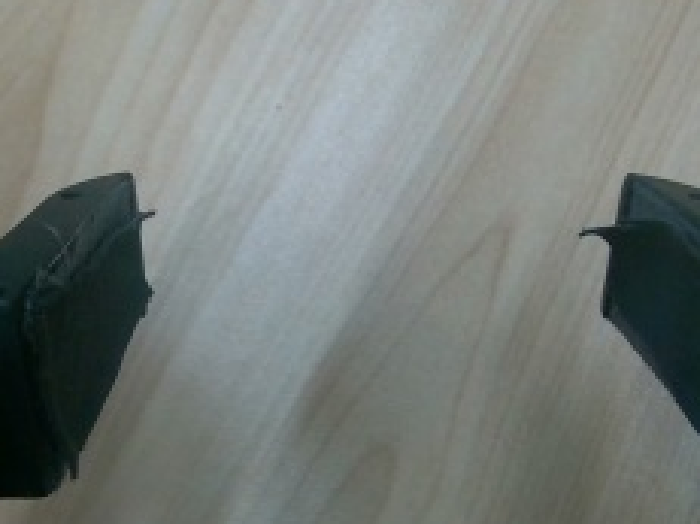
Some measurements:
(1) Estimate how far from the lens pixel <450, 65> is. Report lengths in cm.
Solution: 14.6cm.
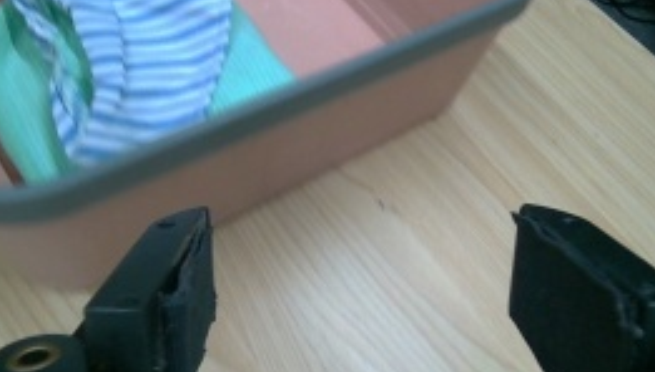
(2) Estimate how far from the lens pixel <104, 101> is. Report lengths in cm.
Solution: 23.6cm.
